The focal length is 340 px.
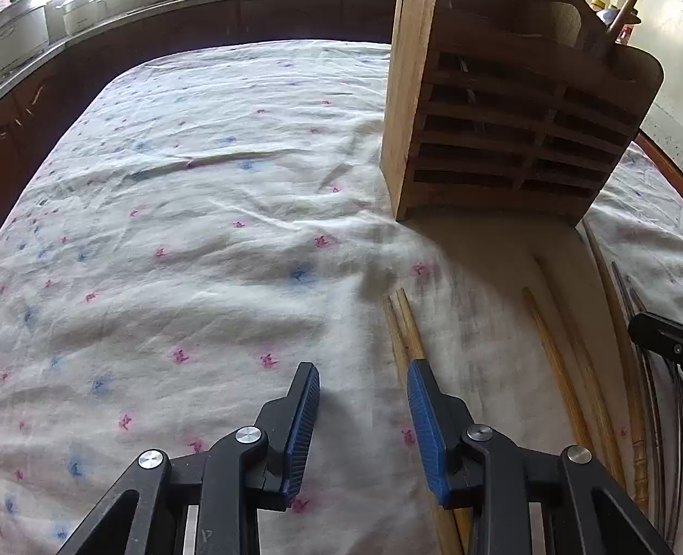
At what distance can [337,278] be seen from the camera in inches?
6.17

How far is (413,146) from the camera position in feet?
0.482

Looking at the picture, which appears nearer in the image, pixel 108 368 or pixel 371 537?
pixel 371 537

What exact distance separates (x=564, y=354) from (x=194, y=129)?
300mm

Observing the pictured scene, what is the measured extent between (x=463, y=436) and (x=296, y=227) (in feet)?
0.437

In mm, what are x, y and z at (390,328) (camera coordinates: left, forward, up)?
(-21, 143, -22)

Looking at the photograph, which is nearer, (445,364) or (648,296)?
(445,364)

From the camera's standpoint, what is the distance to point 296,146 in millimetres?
223

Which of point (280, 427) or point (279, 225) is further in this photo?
point (279, 225)

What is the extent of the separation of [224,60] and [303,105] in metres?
0.198

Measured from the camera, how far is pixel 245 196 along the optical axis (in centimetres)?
18.9

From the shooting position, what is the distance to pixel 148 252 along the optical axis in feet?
0.528

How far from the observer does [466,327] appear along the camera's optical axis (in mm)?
145

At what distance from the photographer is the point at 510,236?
0.598 feet

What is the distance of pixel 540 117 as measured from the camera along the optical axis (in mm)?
131

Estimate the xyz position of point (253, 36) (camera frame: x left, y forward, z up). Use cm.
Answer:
(32.1, 92.3, 84.5)

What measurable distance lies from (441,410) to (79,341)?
164mm

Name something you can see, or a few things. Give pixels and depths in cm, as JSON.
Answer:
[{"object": "floral white tablecloth", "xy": [166, 240], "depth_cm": 16.6}, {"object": "wooden slatted utensil holder", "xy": [515, 120], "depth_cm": 13.3}]
